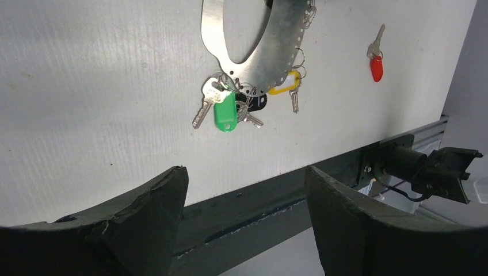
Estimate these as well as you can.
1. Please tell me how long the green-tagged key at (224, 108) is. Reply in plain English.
Lengthwise, the green-tagged key at (224, 108) comes in at around 3.3 cm.
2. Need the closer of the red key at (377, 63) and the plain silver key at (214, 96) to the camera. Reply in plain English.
In the depth comparison of the red key at (377, 63) and the plain silver key at (214, 96), the closer one is the plain silver key.
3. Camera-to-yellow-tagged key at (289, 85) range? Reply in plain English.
The distance from the camera to the yellow-tagged key at (289, 85) comes out to 30.2 cm.
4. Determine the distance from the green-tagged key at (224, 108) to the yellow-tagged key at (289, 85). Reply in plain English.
The green-tagged key at (224, 108) and the yellow-tagged key at (289, 85) are 9.4 cm apart.
